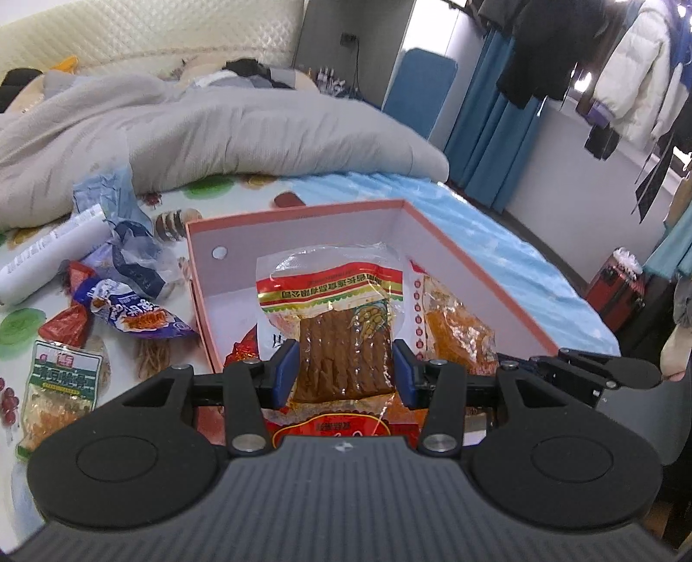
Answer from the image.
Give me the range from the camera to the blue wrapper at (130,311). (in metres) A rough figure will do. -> The camera is 0.29 m from the blue wrapper at (130,311).
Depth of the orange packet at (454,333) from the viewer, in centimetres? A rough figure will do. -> 21 cm from the camera.
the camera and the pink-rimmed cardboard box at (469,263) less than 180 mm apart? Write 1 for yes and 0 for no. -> 0
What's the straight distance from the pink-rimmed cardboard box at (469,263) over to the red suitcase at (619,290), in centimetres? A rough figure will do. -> Just about 137 cm.
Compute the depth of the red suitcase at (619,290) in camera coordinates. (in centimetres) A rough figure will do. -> The red suitcase at (619,290) sits about 112 cm away.
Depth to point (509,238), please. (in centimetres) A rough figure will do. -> Close to 71 cm.
